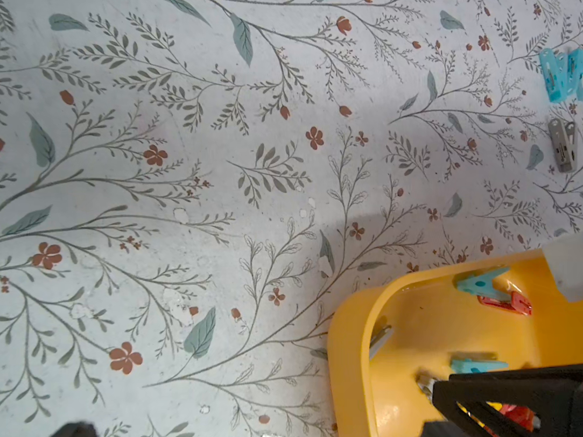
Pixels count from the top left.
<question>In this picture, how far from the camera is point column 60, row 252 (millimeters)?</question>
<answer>216</answer>
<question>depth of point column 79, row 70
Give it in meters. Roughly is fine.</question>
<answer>0.24</answer>
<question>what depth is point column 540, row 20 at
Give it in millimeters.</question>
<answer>435</answer>
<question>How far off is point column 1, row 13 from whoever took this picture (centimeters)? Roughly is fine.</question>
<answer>22</answer>
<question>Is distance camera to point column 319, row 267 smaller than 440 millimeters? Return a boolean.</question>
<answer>True</answer>
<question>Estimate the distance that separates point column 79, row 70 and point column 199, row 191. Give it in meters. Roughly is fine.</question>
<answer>0.11</answer>
